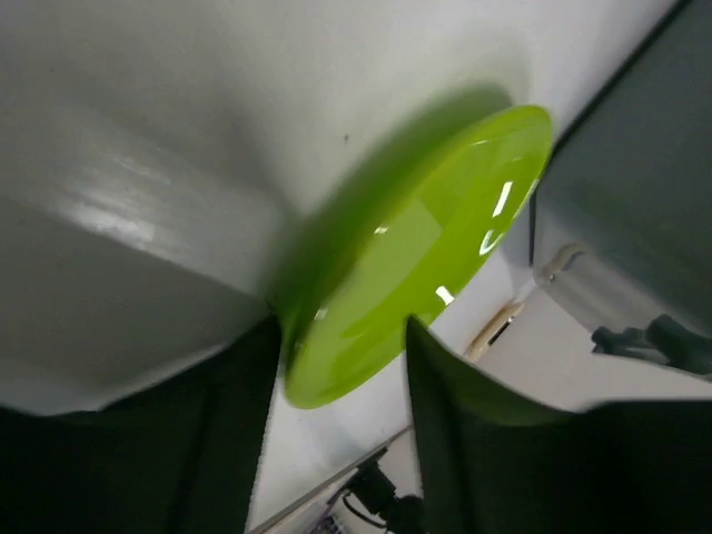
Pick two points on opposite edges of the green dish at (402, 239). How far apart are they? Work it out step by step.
Actual span ≈ 11.6 cm
Edges: (285, 370), (521, 105)
Span in the image = √((521 - 285)² + (370 - 105)²) = 355 px
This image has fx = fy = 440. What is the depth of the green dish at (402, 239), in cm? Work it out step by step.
Depth = focal length · actual span / span in the image = 440 · 11.6 / 355 = 14.4 cm
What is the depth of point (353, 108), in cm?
10.0
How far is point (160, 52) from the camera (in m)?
0.061
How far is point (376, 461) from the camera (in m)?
0.781
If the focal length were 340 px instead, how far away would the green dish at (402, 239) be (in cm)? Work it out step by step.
Depth = focal length · actual span / span in the image = 340 · 11.6 / 355 = 11.1 cm
